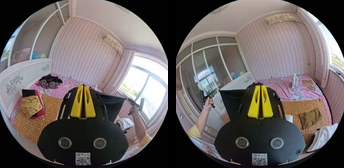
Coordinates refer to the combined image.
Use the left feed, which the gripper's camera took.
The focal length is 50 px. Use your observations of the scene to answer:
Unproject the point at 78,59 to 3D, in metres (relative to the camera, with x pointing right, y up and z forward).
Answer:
(-0.263, 1.116, 1.906)

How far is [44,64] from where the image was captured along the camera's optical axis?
1227 mm

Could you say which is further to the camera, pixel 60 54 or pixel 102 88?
pixel 102 88

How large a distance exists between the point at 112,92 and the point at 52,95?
98.37 inches

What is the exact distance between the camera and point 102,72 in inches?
94.10

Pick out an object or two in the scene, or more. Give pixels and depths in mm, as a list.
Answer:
- striped wall [84,52]: 1792 mm

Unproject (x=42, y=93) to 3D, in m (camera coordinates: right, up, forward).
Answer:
(-0.972, -0.185, 0.897)

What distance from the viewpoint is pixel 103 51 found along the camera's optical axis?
1.844 meters

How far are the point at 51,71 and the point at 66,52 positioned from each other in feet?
3.509

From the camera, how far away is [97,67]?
2.236 meters

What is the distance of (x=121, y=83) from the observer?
2003 millimetres

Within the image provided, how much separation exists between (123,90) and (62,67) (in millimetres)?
3135

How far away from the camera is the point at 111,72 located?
8.052 feet

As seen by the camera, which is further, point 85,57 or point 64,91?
point 85,57

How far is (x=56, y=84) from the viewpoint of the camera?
1344 mm

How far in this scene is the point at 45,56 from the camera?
1.247 metres

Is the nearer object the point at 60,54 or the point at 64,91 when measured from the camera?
the point at 64,91

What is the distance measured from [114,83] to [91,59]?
5.542 ft
